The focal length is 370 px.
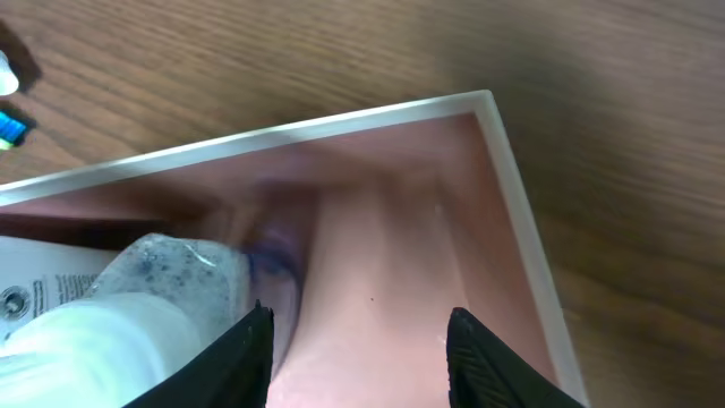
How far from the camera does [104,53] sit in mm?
224

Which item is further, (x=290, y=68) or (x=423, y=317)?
(x=290, y=68)

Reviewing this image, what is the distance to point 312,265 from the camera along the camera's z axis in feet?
0.658

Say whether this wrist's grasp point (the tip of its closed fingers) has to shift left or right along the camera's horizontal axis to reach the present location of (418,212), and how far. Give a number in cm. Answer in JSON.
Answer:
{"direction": "right", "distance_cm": 3.3}

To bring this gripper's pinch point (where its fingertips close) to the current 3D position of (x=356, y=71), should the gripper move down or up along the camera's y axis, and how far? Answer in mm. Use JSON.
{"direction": "up", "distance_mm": 114}

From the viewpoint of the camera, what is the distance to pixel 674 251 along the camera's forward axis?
0.671 ft

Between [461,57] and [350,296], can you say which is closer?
[350,296]

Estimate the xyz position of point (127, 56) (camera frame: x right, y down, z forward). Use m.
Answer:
(-0.142, -0.090, 0.223)

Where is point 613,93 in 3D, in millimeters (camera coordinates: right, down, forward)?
(155, -66, 222)

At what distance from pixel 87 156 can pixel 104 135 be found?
0.61 inches

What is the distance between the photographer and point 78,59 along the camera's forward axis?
223 millimetres

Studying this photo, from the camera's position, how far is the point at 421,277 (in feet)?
0.655

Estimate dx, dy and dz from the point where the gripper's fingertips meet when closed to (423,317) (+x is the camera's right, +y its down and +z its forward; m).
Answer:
(0.034, 0.027, 0.101)

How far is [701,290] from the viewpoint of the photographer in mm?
201

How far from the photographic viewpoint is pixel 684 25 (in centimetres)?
23.0

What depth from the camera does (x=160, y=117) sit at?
0.216 meters

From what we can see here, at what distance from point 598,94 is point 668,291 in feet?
0.392

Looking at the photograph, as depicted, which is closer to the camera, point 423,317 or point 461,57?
point 423,317

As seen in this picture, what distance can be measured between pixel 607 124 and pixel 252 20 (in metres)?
0.226

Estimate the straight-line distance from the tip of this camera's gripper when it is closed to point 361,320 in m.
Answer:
0.104

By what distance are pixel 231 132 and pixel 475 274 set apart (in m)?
0.157

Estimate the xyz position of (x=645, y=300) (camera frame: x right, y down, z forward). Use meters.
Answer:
(0.157, 0.054, 0.200)

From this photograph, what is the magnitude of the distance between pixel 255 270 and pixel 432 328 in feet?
0.327

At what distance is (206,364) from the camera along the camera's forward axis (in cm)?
6.4

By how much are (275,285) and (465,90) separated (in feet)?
0.519
